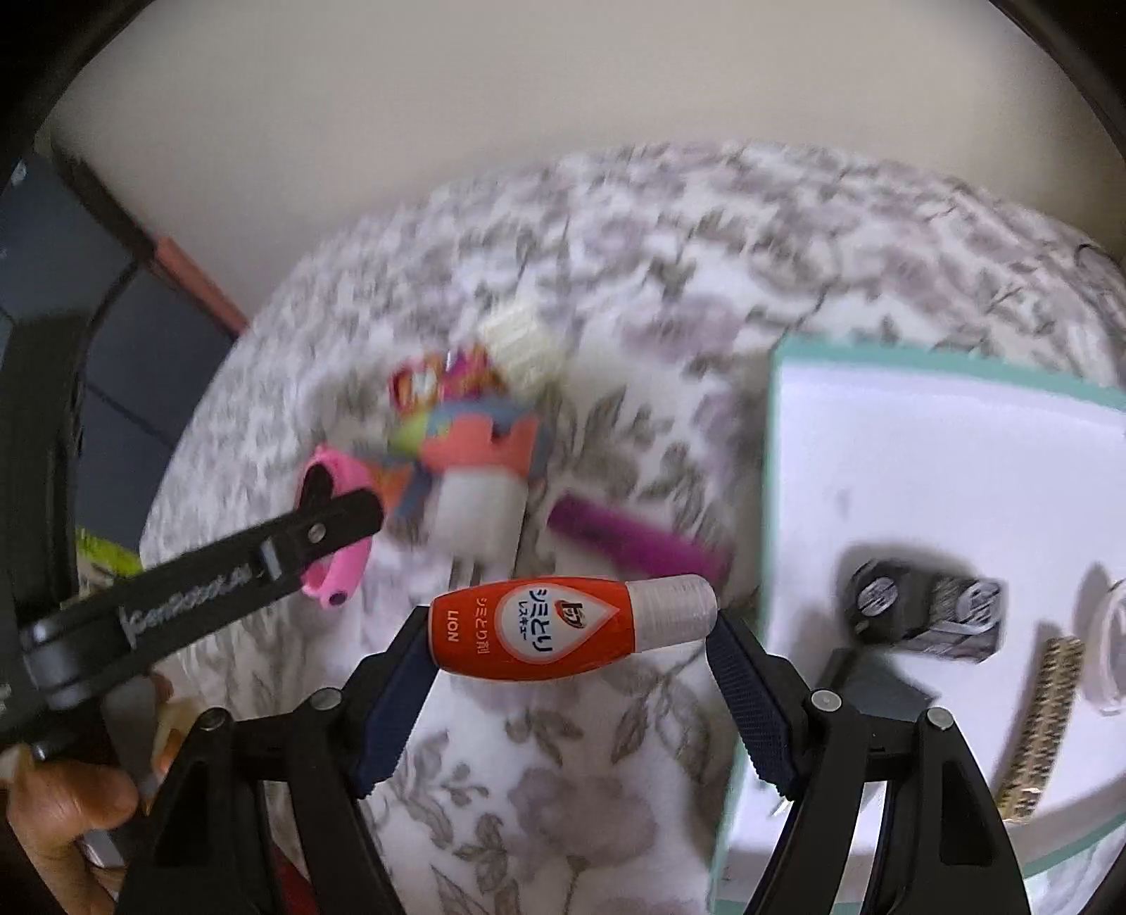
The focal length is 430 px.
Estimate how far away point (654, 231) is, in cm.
27.6
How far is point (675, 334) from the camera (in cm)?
23.0
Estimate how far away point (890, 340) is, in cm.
17.9
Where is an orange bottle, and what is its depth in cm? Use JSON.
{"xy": [533, 627], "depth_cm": 9.9}
